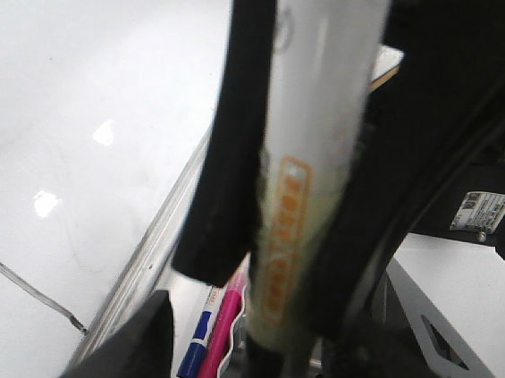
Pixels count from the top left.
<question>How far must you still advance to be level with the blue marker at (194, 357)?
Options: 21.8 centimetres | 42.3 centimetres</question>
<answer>21.8 centimetres</answer>
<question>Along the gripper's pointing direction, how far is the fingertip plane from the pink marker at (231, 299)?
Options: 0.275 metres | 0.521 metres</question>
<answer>0.275 metres</answer>
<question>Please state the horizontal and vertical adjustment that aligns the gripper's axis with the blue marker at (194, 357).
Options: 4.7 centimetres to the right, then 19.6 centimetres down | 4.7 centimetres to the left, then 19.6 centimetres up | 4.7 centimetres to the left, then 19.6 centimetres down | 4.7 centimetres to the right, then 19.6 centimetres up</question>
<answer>4.7 centimetres to the left, then 19.6 centimetres down</answer>
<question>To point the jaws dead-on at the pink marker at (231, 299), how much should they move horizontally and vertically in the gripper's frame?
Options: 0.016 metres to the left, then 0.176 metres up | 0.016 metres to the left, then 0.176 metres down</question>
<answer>0.016 metres to the left, then 0.176 metres down</answer>
